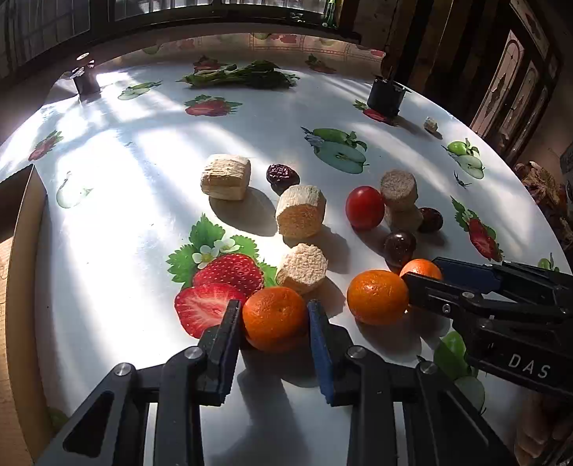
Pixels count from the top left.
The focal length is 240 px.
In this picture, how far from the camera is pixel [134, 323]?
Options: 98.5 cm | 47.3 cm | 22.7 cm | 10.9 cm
10.9 cm
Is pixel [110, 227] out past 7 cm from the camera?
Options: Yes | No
Yes
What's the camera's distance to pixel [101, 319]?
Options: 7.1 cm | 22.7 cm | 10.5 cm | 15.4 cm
10.5 cm
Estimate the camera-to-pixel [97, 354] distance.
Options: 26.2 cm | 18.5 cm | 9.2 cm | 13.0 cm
9.2 cm
